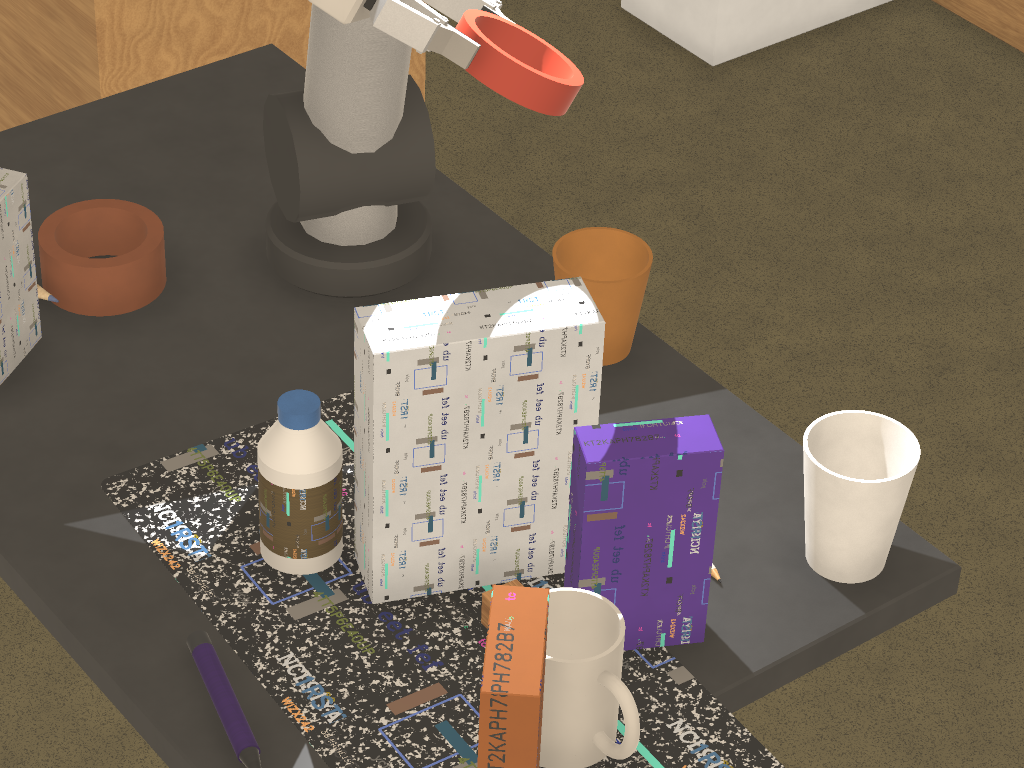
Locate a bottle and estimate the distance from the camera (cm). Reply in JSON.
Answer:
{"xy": [300, 488], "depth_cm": 182.2}

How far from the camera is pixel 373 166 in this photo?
2.097 meters

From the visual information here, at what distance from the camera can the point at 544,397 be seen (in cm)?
177.7

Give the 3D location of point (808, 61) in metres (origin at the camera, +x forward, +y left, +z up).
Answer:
(3.732, -0.427, 0.465)

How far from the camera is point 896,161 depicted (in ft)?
11.555

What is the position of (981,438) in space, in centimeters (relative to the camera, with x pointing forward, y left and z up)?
(303.6, -55.1, -6.4)

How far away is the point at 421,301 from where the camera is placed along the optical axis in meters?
1.763

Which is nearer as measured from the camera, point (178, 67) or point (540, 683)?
point (540, 683)

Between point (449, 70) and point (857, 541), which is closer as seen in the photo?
point (857, 541)

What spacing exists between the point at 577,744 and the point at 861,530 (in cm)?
28.1

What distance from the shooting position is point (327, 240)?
215.0cm

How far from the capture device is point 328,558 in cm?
187.2

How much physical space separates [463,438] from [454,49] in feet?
0.889

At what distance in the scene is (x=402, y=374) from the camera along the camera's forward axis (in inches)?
68.12

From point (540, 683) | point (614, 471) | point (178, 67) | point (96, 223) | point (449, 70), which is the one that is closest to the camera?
point (540, 683)

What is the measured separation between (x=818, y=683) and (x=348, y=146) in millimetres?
911

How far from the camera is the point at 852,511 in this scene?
1833mm

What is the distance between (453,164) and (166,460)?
1.558 meters
